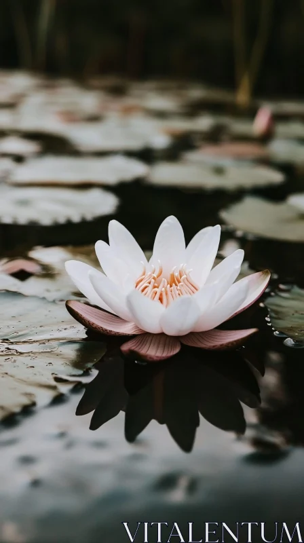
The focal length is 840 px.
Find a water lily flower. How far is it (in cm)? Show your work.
Pixel: (163, 292)
Endpoints: (76, 286), (259, 296)
Span in pixels = sqrt((259 - 76)**2 + (296 - 286)**2) = 183 px
Physical span ~ 12.9 cm
Depth = focal length * physical span / span in pixels = 840 * 12.9 / 183 = 59.2 cm
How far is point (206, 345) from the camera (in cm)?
57.9
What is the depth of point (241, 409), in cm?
54.3
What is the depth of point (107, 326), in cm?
58.9
